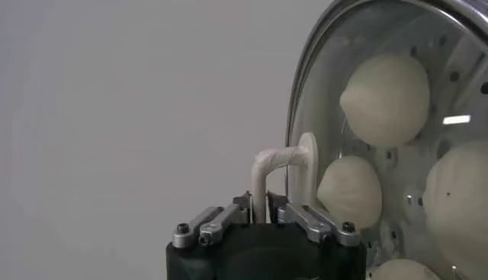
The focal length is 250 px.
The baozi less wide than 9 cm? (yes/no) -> Yes
